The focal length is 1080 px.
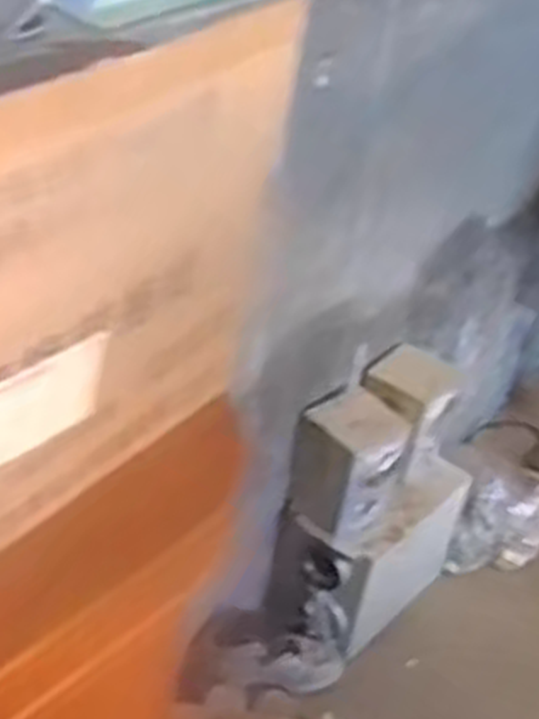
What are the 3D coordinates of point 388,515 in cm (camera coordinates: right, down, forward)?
(19.6, 25.8, 177.2)

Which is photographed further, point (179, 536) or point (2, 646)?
point (179, 536)

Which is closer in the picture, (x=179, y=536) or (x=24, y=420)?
(x=24, y=420)

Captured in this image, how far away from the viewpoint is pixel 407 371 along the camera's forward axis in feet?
6.004

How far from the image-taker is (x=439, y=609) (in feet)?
6.425

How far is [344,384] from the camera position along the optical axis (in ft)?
5.745

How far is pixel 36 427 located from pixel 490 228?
4.683ft

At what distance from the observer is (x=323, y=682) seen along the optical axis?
178.7 cm

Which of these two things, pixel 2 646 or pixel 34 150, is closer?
pixel 34 150

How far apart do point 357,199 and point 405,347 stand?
417 millimetres

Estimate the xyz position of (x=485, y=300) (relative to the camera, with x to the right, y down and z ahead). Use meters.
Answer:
(0.423, -0.115, 2.145)

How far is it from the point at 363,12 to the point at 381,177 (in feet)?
1.017

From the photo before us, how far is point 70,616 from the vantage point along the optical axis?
737 millimetres

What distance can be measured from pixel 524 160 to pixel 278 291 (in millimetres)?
712

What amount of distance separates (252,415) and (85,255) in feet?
2.913

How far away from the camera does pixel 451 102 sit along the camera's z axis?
161.8 centimetres

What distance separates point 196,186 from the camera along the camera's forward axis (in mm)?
735

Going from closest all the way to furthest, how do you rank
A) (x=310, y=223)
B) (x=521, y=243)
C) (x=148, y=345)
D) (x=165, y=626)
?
(x=148, y=345)
(x=165, y=626)
(x=310, y=223)
(x=521, y=243)

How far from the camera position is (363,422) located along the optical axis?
5.450 ft

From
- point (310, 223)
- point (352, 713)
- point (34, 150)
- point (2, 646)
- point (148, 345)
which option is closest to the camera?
point (34, 150)

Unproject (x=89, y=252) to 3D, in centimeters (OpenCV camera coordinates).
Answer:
(-11.1, -6.5, 67.4)

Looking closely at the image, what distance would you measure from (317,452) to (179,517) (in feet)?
3.204

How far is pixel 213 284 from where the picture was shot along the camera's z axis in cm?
82.3
